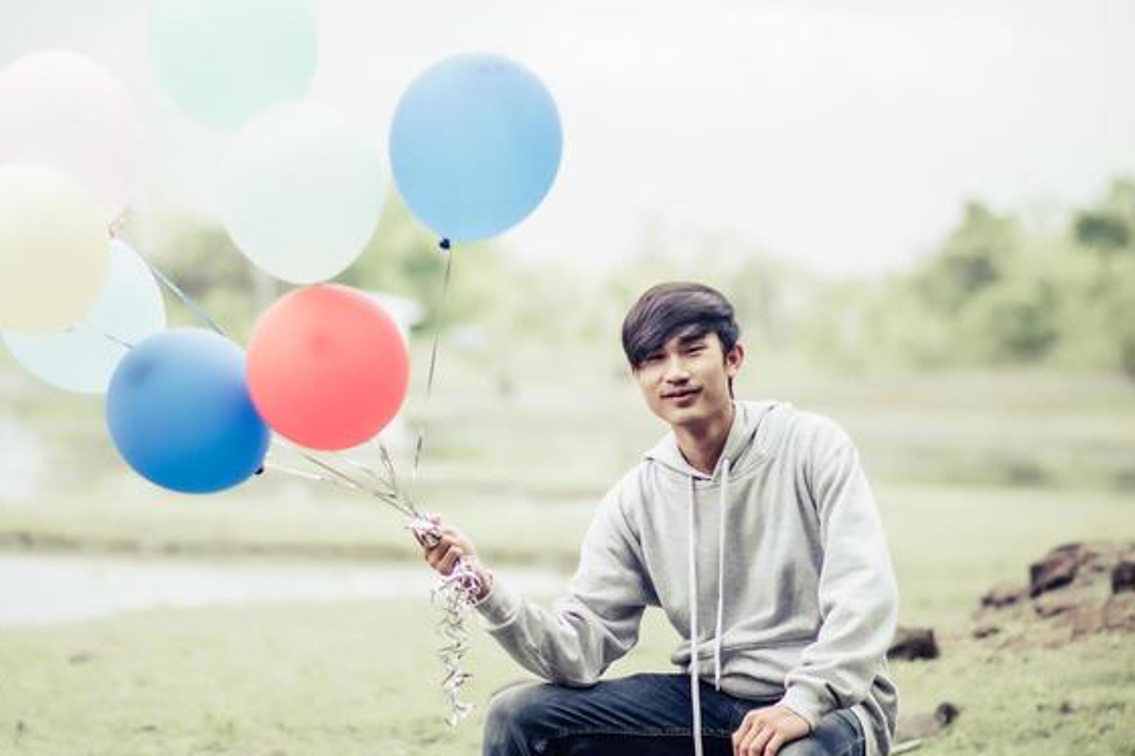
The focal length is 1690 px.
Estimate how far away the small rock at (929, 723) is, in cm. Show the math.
Edge pixels: (897, 737), (960, 710)
Actual size ≈ 29.6 cm
Size in the image = √((960 - 897)² + (737 - 710)²) = 69 px
Depth = focal length · actual size / size in the image = 1690 · 29.6 / 69 = 725.0 cm
